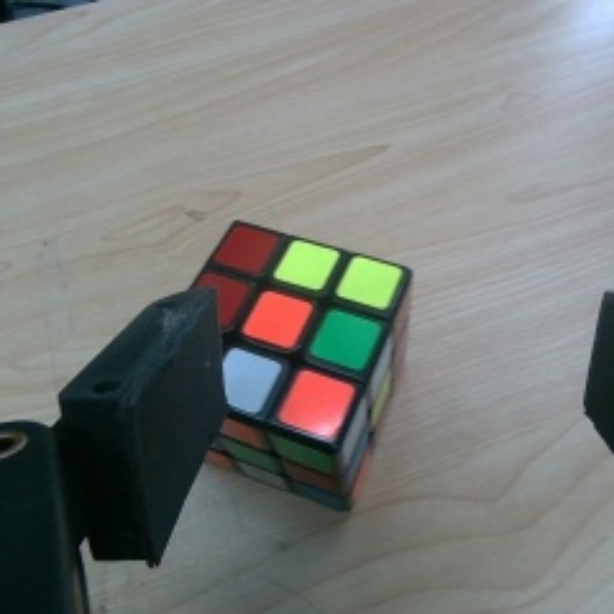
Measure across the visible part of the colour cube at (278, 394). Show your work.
Actual size ≈ 7.2 cm
Edges: (255, 478), (320, 243)
Apparent size = sqrt((320 - 255)^2 + (478 - 243)^2) = 244 px
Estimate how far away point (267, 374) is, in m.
0.14
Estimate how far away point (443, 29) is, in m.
0.31
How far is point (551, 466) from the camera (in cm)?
17.6
